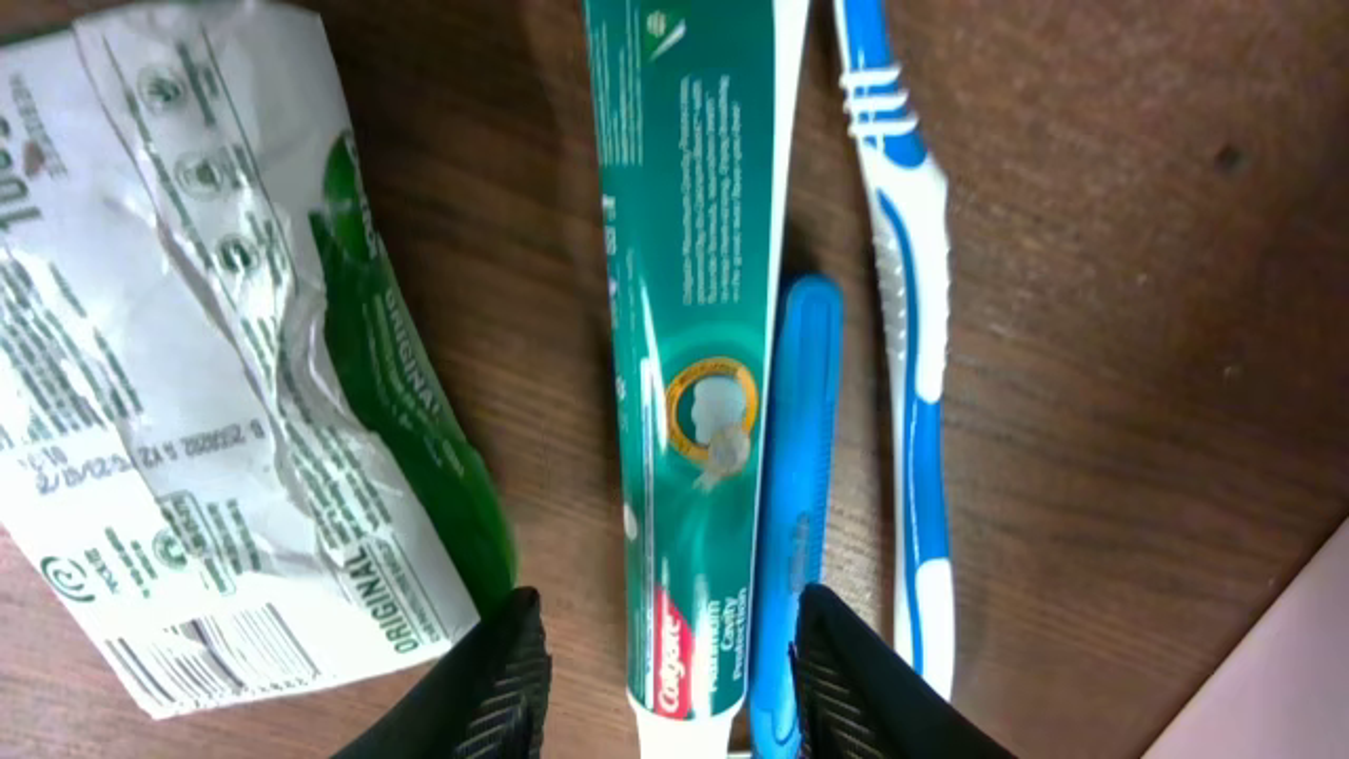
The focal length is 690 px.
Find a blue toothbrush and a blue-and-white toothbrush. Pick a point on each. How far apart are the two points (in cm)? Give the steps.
Blue toothbrush: at (804, 399), depth ~ 10.5 cm
Blue-and-white toothbrush: at (901, 176), depth ~ 9.6 cm
Difference across the image ~ 3.4 cm
Depth difference = 10.5 - 9.6 = 0.9 cm
Straight-line distance = sqrt(difference across the image**2 + depth difference**2) = sqrt(3.4**2 + 0.9**2) = 3.5 cm
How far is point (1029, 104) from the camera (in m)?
0.11
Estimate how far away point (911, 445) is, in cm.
11.4
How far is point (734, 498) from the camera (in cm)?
10.4
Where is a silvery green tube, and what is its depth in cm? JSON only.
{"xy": [696, 60], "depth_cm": 8.7}
